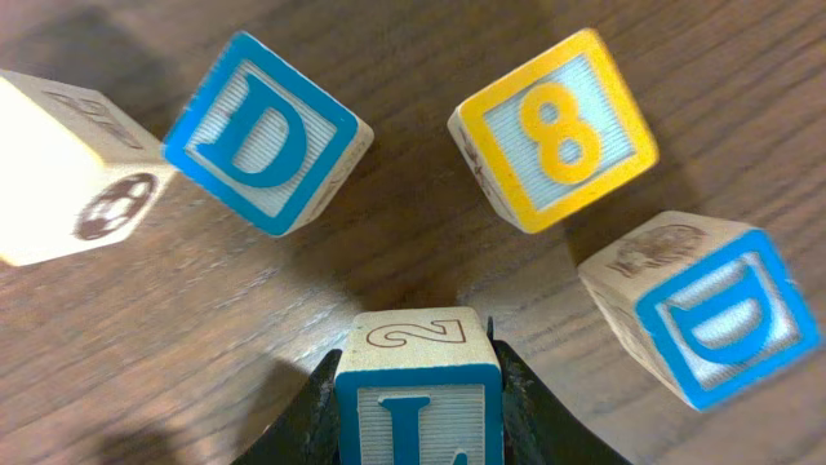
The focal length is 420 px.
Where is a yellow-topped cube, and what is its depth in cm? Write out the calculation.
Position in the image: (549, 129)
Edge pixels: (516, 70), (592, 200)
Span in the image = √((592 - 516)² + (200 - 70)²) = 151 px
Real span ≈ 2.9 cm
Distance from the camera = focal length · real span / span in the image = 420 · 2.9 / 151 = 8.1 cm
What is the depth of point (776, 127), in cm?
11.1
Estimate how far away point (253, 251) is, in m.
0.118
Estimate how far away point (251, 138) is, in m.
0.083
